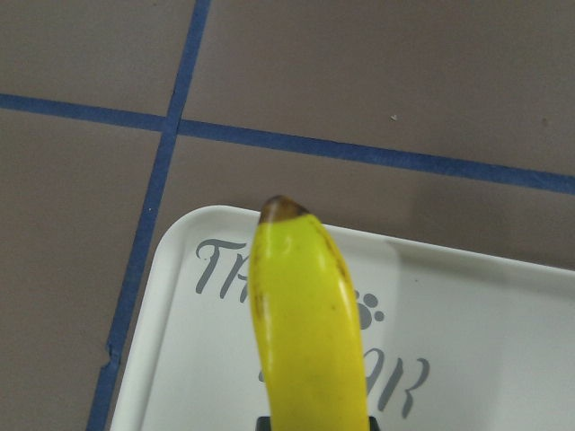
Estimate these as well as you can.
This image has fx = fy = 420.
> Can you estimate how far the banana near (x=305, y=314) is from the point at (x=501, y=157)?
The straight-line distance between the point at (x=501, y=157) and the banana near (x=305, y=314) is 15.2 cm.
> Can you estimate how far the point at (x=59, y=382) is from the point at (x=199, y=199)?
The straight-line distance between the point at (x=199, y=199) and the point at (x=59, y=382) is 12.7 cm.
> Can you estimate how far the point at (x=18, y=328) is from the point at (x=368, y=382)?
The straight-line distance between the point at (x=368, y=382) and the point at (x=18, y=328) is 19.9 cm.
